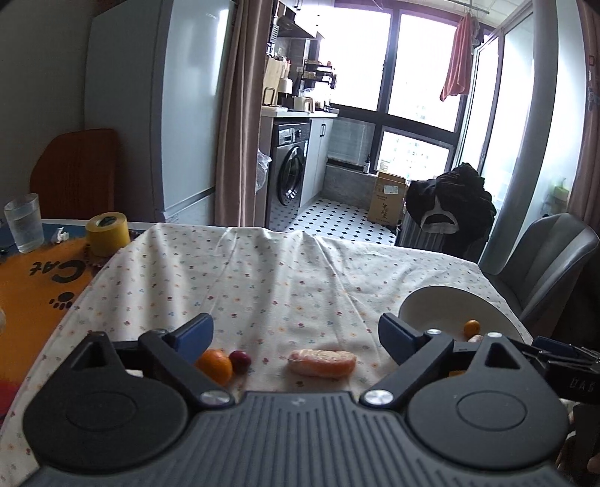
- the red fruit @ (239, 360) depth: 26.1 cm
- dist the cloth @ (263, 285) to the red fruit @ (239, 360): 14.9 cm
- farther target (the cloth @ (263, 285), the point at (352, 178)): The point at (352, 178)
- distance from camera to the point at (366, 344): 32.5 cm
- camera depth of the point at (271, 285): 38.9 cm
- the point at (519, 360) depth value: 6.3 cm
